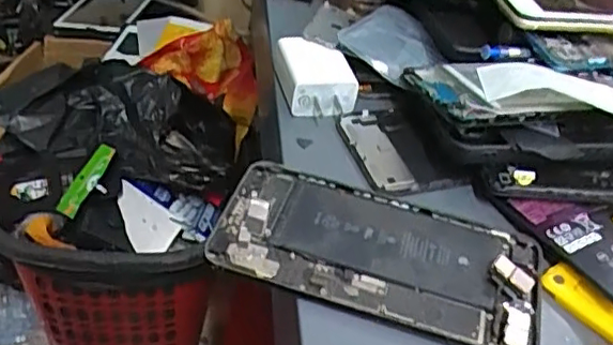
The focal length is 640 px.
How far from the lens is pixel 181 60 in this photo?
950 millimetres

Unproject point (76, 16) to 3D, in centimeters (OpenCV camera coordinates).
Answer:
(-53.4, -36.2, 148.7)

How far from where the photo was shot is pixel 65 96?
851 mm

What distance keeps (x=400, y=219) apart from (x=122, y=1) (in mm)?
1470

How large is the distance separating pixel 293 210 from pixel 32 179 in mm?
565

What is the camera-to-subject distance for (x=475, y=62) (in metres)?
0.405

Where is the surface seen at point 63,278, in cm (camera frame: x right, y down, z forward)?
(-29.7, 12.9, 78.1)

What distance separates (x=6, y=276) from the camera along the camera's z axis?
990mm

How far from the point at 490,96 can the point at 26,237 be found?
613 mm

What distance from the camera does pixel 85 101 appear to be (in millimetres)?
854

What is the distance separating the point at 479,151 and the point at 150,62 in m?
0.718

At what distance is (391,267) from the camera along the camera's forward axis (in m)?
0.301

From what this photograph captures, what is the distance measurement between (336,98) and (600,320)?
186mm

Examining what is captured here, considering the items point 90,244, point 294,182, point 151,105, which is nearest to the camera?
point 294,182

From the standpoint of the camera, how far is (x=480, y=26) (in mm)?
452

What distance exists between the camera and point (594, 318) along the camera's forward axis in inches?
11.62

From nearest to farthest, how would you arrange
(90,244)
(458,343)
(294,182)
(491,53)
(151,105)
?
(458,343), (294,182), (491,53), (90,244), (151,105)

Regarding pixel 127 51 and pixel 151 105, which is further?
pixel 127 51

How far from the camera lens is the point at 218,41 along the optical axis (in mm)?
910

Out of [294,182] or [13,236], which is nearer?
[294,182]

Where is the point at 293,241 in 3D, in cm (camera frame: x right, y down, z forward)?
(-0.6, 3.3, 30.7)

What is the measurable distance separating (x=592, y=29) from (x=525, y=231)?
0.175 meters

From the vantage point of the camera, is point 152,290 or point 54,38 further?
point 54,38
